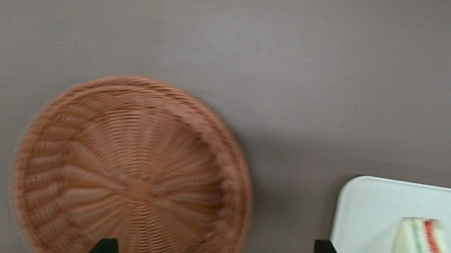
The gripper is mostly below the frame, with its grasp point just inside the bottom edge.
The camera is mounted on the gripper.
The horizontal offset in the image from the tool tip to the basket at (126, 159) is 14.0 centimeters left.
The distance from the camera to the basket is 43.4 centimeters.
